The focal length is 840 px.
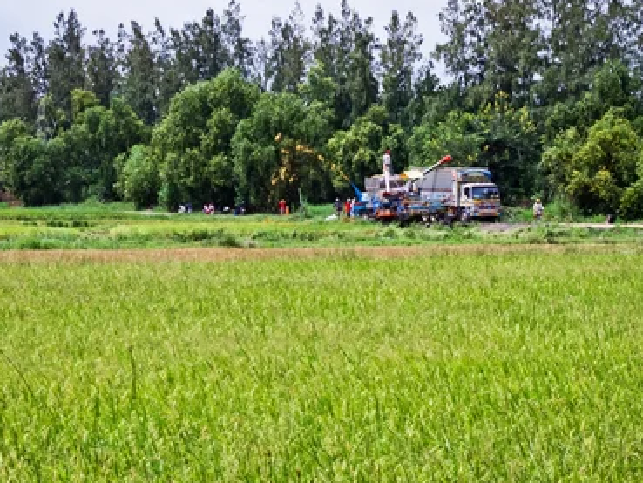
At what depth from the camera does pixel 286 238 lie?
3712cm

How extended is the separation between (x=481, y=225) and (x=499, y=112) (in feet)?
83.3

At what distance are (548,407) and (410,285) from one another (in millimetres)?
9886

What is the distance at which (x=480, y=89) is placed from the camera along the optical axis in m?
75.1

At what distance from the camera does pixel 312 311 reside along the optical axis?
12.3m

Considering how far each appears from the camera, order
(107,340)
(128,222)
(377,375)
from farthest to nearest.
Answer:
1. (128,222)
2. (107,340)
3. (377,375)

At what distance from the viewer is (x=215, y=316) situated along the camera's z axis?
11597mm

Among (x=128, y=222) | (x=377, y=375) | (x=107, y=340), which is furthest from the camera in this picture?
(x=128, y=222)

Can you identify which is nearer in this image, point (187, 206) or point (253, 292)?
point (253, 292)

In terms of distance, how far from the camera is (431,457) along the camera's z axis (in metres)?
4.71

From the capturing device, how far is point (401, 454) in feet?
16.0

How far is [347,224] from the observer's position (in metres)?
51.5

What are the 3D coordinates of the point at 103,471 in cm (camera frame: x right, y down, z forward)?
(-124, 131, 468)

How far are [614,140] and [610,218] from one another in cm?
567

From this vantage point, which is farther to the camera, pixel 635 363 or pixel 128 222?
pixel 128 222

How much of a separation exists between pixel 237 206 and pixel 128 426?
6920 cm

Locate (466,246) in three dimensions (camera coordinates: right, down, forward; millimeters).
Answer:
(4949, 187, 28873)

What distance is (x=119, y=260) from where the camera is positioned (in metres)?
23.7

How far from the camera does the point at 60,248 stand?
1216 inches

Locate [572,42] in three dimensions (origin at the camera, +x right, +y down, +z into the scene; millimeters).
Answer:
(21805, -17257, 74291)

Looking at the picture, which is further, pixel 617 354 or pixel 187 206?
pixel 187 206

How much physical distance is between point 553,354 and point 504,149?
62.1 meters

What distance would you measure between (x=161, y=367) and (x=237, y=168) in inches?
2552
